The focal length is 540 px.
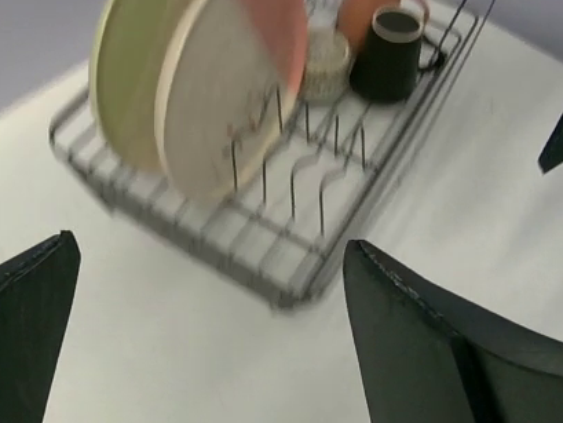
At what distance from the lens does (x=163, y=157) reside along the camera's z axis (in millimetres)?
393

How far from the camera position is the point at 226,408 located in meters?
0.43

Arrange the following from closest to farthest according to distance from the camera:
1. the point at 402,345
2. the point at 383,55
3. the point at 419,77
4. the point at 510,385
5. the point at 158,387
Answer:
1. the point at 510,385
2. the point at 402,345
3. the point at 158,387
4. the point at 383,55
5. the point at 419,77

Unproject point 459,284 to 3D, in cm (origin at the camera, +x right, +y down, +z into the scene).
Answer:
(15.8, 6.5, 50.2)

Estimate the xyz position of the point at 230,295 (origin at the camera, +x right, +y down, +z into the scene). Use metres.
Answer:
(-0.045, 0.073, 0.475)

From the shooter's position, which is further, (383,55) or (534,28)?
(534,28)

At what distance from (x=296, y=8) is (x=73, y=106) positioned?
216mm

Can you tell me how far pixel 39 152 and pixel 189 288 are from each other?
217 millimetres

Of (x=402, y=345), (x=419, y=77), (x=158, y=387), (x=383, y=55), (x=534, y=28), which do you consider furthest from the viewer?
(x=534, y=28)

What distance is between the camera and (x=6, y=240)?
47.8cm

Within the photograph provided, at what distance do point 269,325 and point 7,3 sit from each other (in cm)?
38.5

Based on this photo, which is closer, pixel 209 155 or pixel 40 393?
pixel 40 393

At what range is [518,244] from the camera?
0.53 meters

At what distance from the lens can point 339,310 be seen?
0.48 metres

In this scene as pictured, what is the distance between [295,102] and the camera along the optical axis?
55.2cm

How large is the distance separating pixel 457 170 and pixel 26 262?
20.20 inches

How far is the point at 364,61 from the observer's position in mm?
545

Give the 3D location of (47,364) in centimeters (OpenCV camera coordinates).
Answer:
(-5.5, 3.6, 12.4)

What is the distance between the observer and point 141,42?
0.41 m

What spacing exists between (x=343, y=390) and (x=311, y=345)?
0.04 meters

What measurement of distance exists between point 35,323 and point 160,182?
41.4 centimetres

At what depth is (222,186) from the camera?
0.48 m
